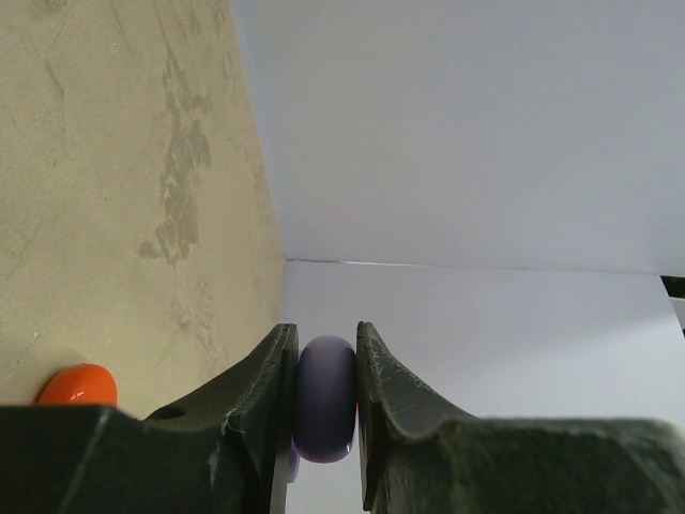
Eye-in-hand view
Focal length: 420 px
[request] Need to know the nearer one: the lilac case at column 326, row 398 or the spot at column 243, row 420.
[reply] The spot at column 243, row 420
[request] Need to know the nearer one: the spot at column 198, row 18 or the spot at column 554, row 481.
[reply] The spot at column 554, row 481
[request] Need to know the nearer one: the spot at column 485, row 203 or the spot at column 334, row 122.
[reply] The spot at column 334, row 122
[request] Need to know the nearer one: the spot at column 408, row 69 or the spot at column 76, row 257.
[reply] The spot at column 76, row 257
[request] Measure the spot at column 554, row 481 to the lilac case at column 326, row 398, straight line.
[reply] 10.2 cm
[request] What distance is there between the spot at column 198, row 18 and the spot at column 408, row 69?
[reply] 29.4 cm
